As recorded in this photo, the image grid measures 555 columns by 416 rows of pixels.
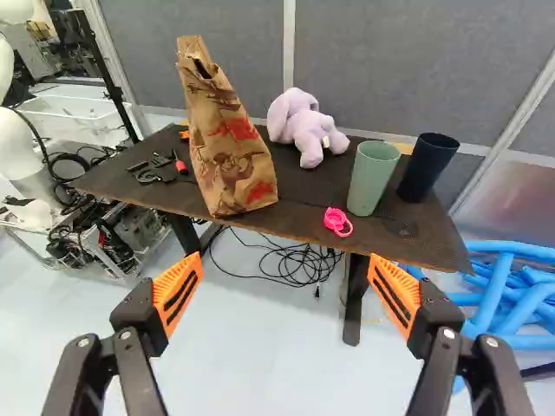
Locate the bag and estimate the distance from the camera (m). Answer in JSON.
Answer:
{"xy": [227, 156], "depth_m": 0.421}

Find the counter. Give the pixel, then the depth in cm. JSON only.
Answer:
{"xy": [298, 221], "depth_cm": 52.9}

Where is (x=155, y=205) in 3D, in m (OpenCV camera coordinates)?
(-0.356, -0.031, 0.565)

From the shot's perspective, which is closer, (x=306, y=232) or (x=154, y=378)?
(x=154, y=378)

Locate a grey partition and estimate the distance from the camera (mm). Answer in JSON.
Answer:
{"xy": [381, 60], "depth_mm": 732}

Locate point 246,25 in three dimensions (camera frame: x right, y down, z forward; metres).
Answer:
(-0.145, -0.719, 0.759)

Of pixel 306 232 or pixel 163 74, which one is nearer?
pixel 306 232

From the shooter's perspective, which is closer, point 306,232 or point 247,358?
point 306,232

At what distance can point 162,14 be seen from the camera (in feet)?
2.577

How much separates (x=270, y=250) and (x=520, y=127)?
4.011 feet

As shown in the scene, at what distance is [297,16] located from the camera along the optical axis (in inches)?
28.12

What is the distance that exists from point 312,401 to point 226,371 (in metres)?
0.348

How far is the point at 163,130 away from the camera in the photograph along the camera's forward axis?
921mm

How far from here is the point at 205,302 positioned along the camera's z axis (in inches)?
40.25

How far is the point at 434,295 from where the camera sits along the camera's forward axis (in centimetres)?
12.3

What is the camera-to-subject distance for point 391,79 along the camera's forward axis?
2.498 feet

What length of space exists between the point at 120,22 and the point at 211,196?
989 mm

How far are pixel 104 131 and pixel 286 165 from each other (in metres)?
0.850

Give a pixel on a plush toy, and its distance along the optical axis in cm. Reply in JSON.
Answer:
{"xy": [307, 130], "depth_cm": 67.7}

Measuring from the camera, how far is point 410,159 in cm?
55.5

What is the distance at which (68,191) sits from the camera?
0.835 m
